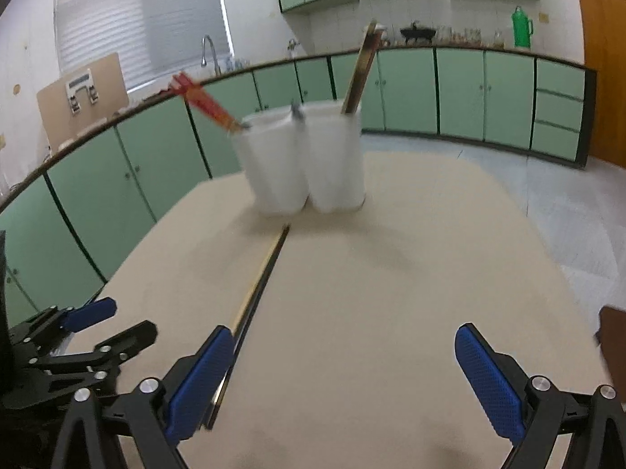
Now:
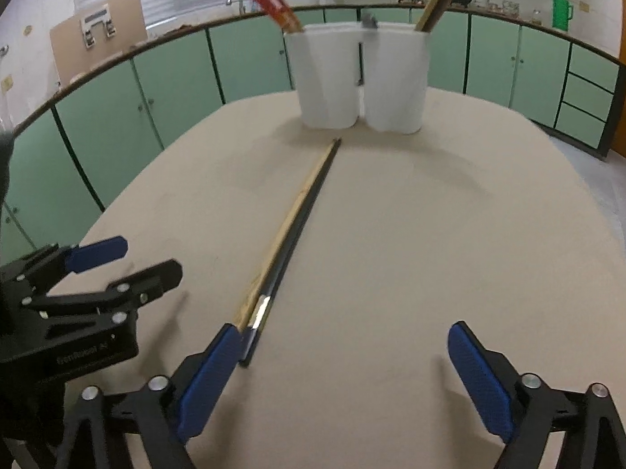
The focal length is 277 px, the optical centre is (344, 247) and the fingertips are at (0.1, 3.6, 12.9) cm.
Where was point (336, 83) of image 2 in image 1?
[279, 175]
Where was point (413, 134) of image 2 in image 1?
[356, 209]
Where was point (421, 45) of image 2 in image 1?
[347, 129]
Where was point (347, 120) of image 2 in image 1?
[297, 203]
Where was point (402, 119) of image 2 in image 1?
[344, 197]
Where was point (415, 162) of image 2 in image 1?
[353, 244]
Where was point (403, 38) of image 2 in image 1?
[330, 126]
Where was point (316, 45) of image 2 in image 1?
[256, 144]
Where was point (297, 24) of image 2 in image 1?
[237, 125]
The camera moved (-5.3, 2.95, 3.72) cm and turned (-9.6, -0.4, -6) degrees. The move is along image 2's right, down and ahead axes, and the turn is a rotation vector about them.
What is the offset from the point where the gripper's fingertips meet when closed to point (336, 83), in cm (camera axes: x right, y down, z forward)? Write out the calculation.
Same point in image 1: (279, 175)
Lens distortion: large, but it mostly cancels out here
With the camera's turn undone = (279, 175) rotated by (9.6, 0.4, 6) degrees = (288, 116)
Shift in x = 288 - 336 = -48 px
Pixels from centre = 288 - 344 = -56 px
Depth = (focal length · move right - pixels from centre · move ahead) / shift = (277 · (-5.3) - (-56) · 3.72) / (-48) = (-1468.1 - (-208.32)) / (-48) = -1259.78 / (-48) = 26.2 cm
Right of the camera ≈ -0.8 cm
Down from the camera ≈ -17.8 cm
Offset = (right, down, depth) - fingertips = (-0.8, -17.8, 26.2) - (0.1, 3.6, 12.9) = (-0.9, -21.4, 13.3) cm
Would closing now pinch that exact spot? no
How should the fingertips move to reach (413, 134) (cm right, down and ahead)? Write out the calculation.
Same point in image 1: (356, 209)
Lens distortion: too large to triangulate
Estimated depth ≈ 28.4 cm
Right of the camera ≈ 7.7 cm
Down from the camera ≈ -12.7 cm
Offset = (right, down, depth) - fingertips = (7.7, -12.7, 28.4) - (0.1, 3.6, 12.9) = (7.6, -16.3, 15.5) cm
Would closing now pinch that exact spot? no
